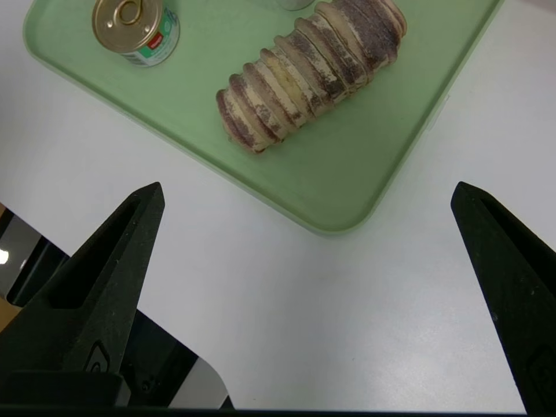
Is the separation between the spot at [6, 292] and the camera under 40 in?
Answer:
Yep.
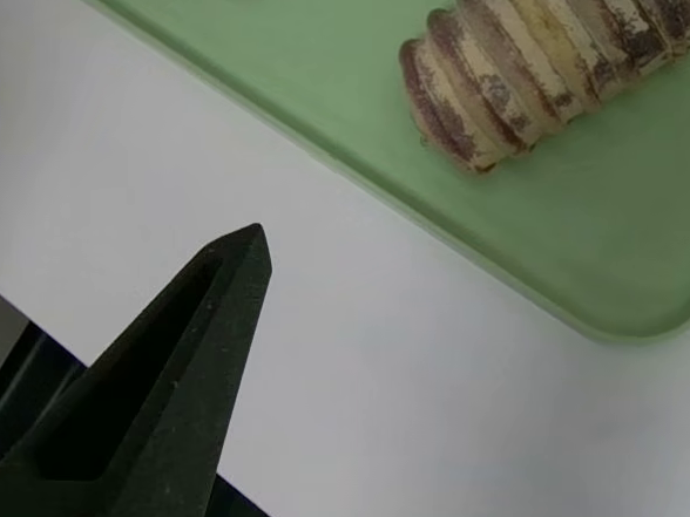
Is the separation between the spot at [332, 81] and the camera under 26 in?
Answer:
Yep.
